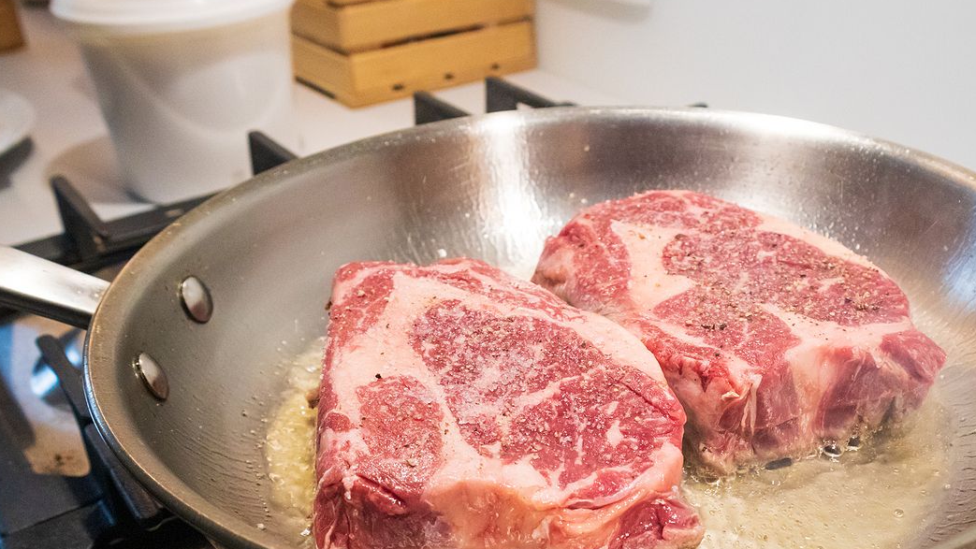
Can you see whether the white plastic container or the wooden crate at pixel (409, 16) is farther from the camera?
My answer is the wooden crate.
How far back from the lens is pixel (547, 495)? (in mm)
It's roughly 383 millimetres from the lens.
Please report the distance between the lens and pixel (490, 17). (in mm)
Approximately 833 millimetres.
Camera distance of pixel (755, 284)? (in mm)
Around 476 millimetres.
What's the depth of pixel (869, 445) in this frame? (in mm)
Roughly 460 millimetres from the viewpoint.
